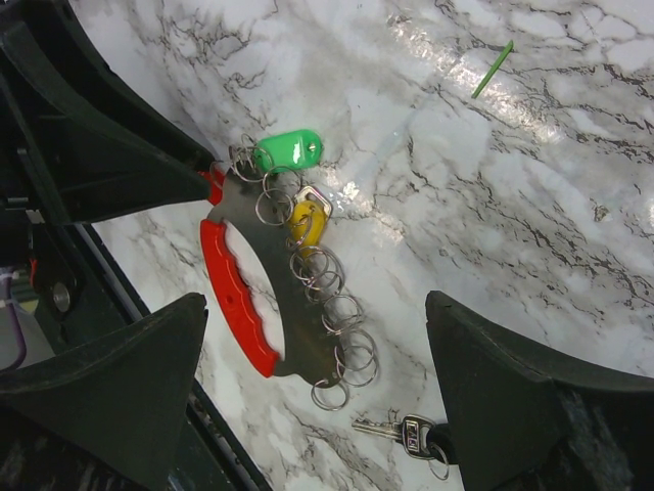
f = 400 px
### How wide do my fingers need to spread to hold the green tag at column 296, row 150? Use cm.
2.2

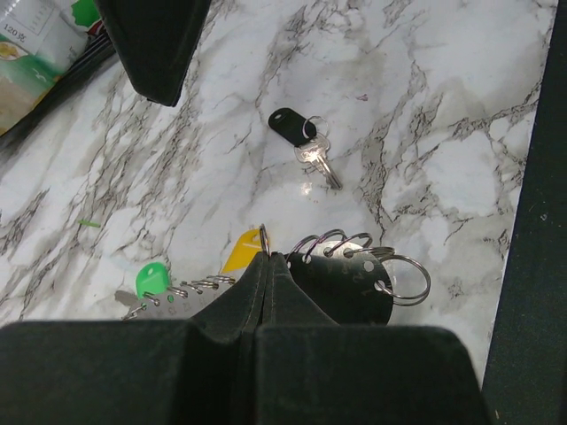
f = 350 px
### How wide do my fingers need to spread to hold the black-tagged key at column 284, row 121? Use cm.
2.2

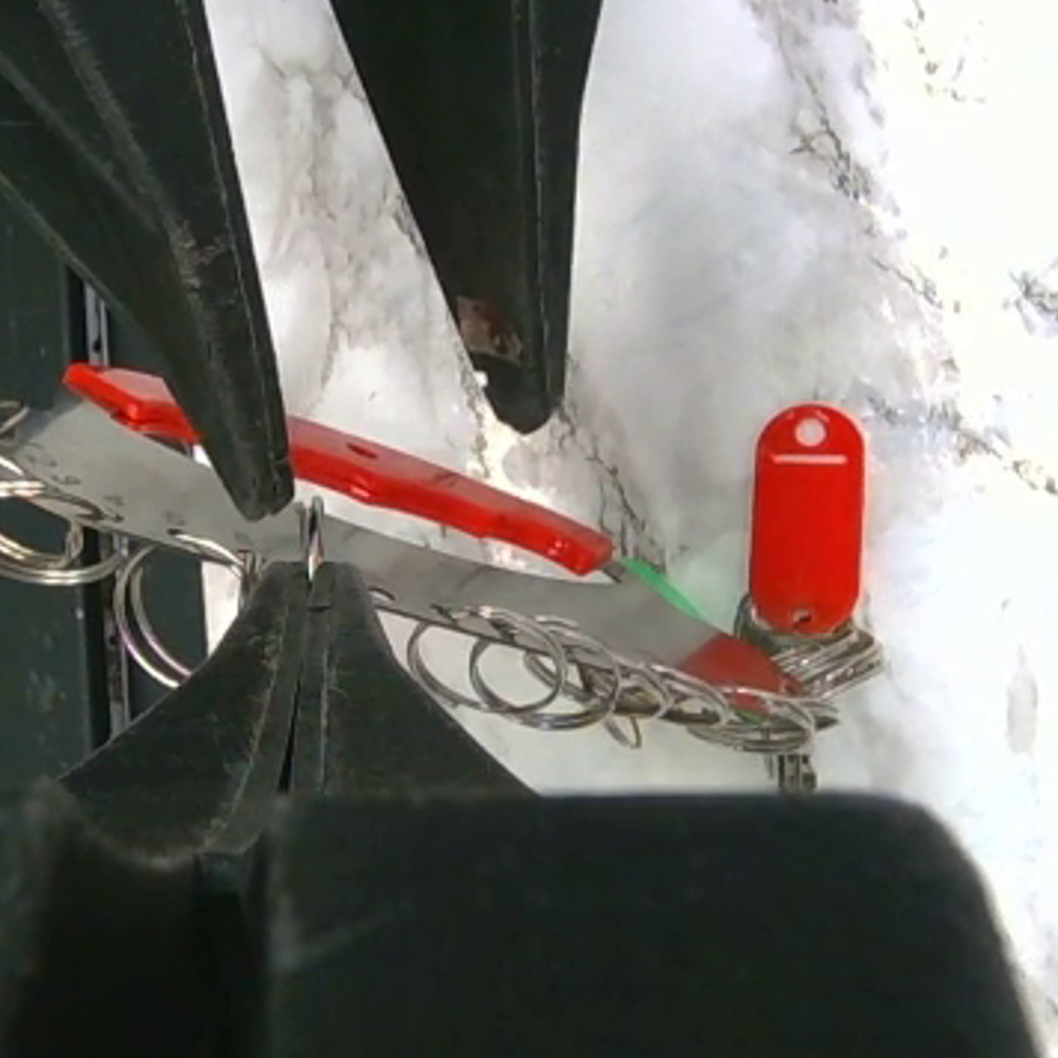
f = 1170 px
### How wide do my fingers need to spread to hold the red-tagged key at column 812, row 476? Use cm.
2.2

